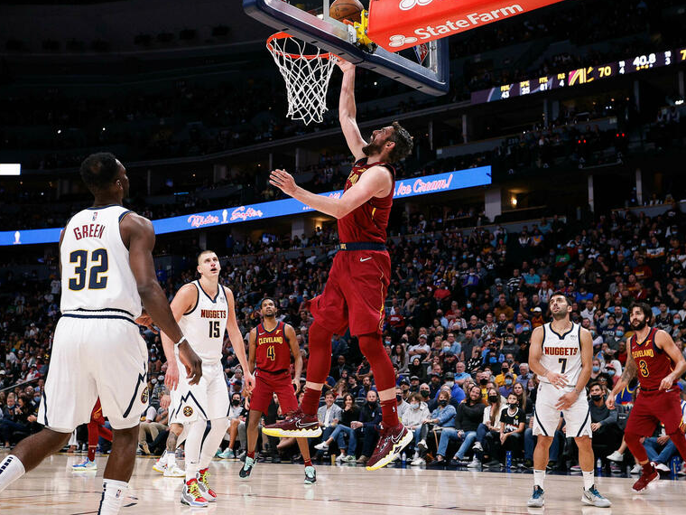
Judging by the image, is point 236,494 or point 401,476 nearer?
point 236,494

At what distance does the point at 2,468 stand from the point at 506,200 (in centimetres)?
2581

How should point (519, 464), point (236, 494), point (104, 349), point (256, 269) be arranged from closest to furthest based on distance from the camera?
1. point (104, 349)
2. point (236, 494)
3. point (519, 464)
4. point (256, 269)

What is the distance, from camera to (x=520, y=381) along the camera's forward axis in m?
13.7

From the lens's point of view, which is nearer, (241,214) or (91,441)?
(91,441)

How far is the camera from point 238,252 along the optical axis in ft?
109

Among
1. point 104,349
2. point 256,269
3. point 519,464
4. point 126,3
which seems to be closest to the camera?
point 104,349

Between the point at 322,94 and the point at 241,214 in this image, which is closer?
the point at 322,94

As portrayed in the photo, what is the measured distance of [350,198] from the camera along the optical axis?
490cm

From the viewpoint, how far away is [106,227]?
470 cm

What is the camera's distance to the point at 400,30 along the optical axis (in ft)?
25.2

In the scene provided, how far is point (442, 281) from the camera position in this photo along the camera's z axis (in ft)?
71.6

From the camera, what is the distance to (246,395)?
842 centimetres

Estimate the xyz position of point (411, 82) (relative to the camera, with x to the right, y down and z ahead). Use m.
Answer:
(0.71, -1.84, 8.59)

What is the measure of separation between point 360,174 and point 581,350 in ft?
12.9

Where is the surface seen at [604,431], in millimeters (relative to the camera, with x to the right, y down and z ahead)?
(3934, 2619, 12297)

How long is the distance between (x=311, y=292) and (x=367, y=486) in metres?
15.7

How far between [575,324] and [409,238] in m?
19.5

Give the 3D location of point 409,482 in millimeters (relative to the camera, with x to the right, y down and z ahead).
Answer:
(854, 2891, 10417)

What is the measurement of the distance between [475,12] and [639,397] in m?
4.96

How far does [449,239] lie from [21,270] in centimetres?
2260

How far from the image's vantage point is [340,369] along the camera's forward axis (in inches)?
682

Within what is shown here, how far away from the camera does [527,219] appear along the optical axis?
1040 inches
